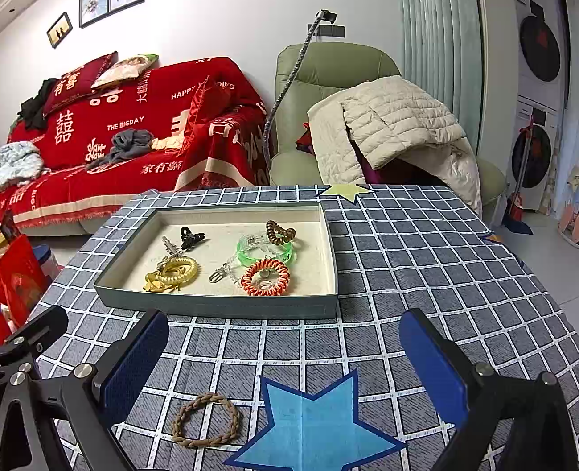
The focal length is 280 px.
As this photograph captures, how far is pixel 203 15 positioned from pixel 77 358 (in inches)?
82.00

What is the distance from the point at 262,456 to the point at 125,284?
0.925 feet

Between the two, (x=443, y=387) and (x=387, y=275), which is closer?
(x=443, y=387)

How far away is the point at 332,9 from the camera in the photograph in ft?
4.546

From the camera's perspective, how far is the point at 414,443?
154mm

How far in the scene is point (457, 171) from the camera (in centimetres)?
74.9

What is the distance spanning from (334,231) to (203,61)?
5.236ft

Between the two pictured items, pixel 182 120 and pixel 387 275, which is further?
pixel 182 120

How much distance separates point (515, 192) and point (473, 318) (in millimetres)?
1718

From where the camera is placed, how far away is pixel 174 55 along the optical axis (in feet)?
5.001

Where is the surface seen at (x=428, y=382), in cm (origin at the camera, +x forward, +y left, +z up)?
(7.5, -4.8, -5.0)

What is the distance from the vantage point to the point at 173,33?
4.730 ft

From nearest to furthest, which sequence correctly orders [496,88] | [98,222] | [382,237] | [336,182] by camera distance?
[382,237] → [336,182] → [496,88] → [98,222]

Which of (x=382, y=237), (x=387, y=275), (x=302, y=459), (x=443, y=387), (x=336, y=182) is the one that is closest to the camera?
(x=443, y=387)

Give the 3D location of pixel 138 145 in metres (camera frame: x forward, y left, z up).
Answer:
(1.306, 0.841, 0.501)

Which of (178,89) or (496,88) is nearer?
(496,88)

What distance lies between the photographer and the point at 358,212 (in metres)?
0.479

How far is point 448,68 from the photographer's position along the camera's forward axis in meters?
1.038

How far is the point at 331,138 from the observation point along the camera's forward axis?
0.821 meters

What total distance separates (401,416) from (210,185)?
0.992m

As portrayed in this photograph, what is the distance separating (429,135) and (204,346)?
763mm

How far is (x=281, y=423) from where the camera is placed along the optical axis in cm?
18.3

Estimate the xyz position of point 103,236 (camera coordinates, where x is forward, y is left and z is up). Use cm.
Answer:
(43.1, 34.9, -0.2)
